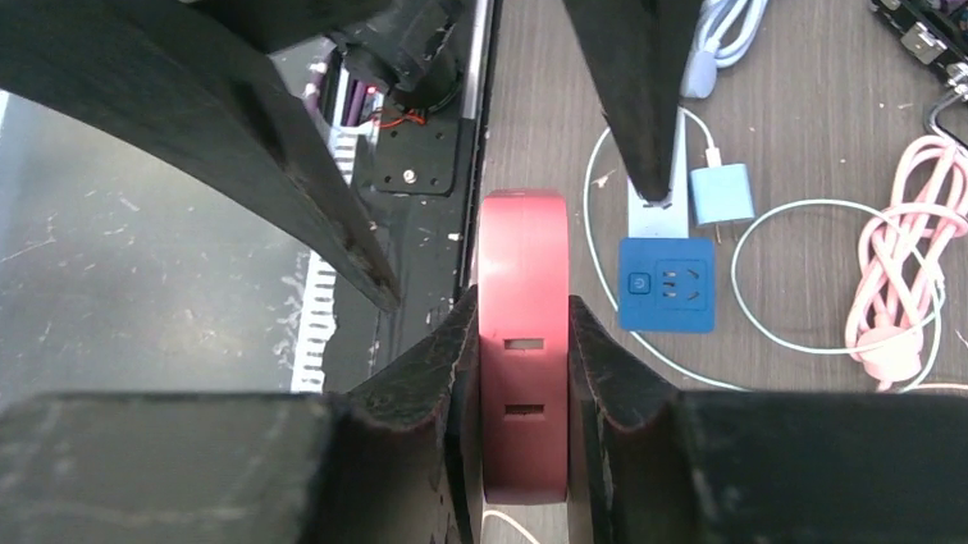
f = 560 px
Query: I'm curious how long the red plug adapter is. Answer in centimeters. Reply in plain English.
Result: It measures roughly 6.3 centimetres.
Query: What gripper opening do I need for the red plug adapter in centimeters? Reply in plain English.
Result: My estimate is 1.7 centimetres.
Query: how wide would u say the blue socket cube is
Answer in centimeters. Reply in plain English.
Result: It measures about 5.6 centimetres.
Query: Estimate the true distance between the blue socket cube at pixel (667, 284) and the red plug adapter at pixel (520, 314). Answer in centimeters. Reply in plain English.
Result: 25.7 centimetres or so.
